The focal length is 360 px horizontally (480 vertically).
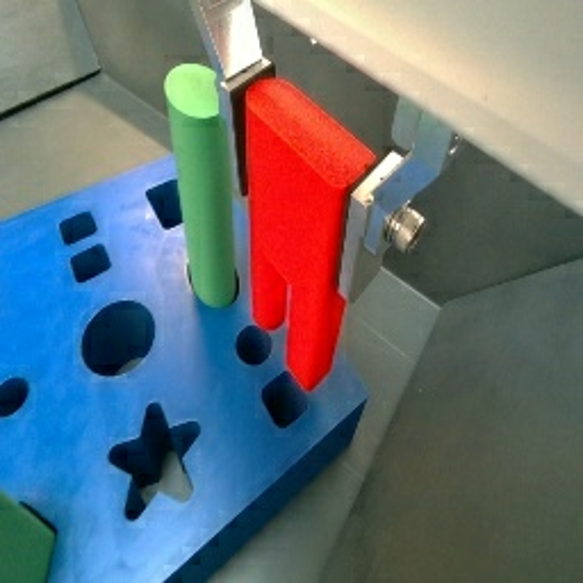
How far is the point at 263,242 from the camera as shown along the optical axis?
0.486 feet

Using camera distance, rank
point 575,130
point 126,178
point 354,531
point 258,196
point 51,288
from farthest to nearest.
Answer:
point 126,178, point 51,288, point 354,531, point 258,196, point 575,130

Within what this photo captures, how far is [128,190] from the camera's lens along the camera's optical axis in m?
0.284

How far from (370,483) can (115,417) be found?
15.2 centimetres

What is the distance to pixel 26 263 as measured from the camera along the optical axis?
0.239m

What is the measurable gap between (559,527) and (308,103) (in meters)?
0.157

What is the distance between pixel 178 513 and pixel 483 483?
14.8 cm

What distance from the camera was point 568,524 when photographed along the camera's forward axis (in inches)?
5.49

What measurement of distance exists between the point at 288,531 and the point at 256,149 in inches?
6.69

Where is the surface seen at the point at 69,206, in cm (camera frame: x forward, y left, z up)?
(27.0, 16.5, 4.9)

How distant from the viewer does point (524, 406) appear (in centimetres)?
18.6

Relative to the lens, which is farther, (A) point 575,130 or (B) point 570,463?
(B) point 570,463

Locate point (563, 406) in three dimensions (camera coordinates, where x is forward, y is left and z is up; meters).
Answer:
(0.173, -0.137, -0.042)

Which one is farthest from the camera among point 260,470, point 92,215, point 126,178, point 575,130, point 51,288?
point 126,178

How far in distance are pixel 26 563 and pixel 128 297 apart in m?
0.120

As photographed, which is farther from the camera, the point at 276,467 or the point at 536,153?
the point at 276,467

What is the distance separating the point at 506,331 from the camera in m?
0.231

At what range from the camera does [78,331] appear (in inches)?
8.45

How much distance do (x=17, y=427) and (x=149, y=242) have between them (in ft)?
0.380

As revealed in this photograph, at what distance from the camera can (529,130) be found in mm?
65

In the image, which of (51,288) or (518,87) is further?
(51,288)

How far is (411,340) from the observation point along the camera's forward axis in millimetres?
289

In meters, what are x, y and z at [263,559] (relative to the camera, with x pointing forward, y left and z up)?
(0.204, 0.012, -0.116)
